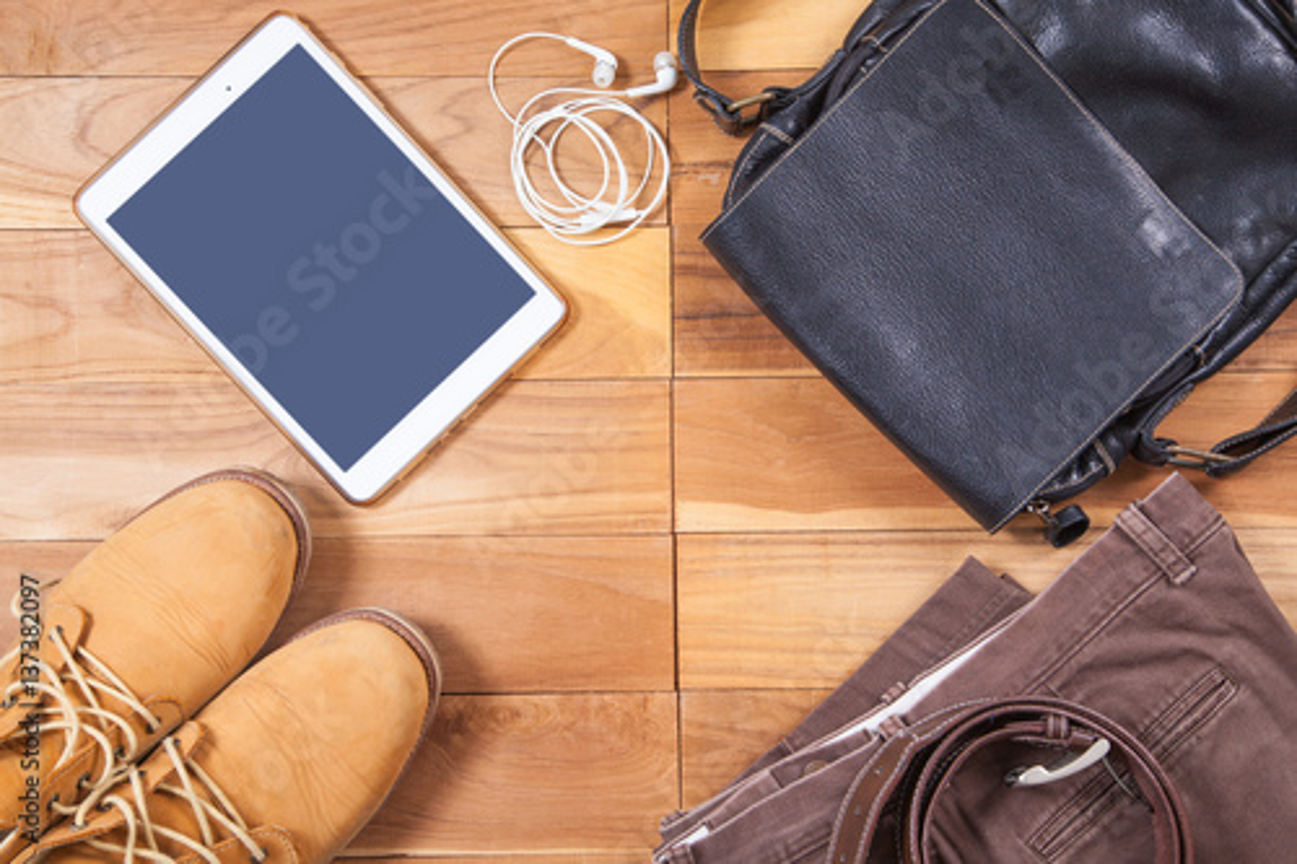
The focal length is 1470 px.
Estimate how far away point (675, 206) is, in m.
0.777
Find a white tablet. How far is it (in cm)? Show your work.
Pixel: (320, 260)
Endpoints: (175, 110), (465, 411)
Apparent span = sqrt((465 - 175)^2 + (411 - 110)^2) = 418 px
Actual span ≈ 21.5 cm
Depth = focal length * actual span / apparent span = 1470 * 21.5 / 418 = 75.6 cm
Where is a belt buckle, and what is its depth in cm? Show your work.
Pixel: (1059, 769)
Endpoints: (1007, 784), (1111, 748)
Apparent span = sqrt((1111 - 1007)^2 + (784 - 748)^2) = 110 px
Actual span ≈ 4.5 cm
Depth = focal length * actual span / apparent span = 1470 * 4.5 / 110 = 60.1 cm
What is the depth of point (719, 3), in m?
0.779
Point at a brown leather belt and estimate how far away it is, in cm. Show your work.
Pixel: (976, 732)
Endpoints: (852, 784), (1155, 761)
Apparent span = sqrt((1155 - 852)^2 + (784 - 761)^2) = 304 px
Actual span ≈ 12.7 cm
Depth = focal length * actual span / apparent span = 1470 * 12.7 / 304 = 61.4 cm
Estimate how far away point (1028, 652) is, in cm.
65.5
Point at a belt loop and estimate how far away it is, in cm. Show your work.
Pixel: (1155, 546)
Endpoints: (1121, 512), (1189, 579)
Apparent span = sqrt((1189 - 1121)^2 + (579 - 512)^2) = 95 px
Actual span ≈ 4.2 cm
Depth = focal length * actual span / apparent span = 1470 * 4.2 / 95 = 65.0 cm
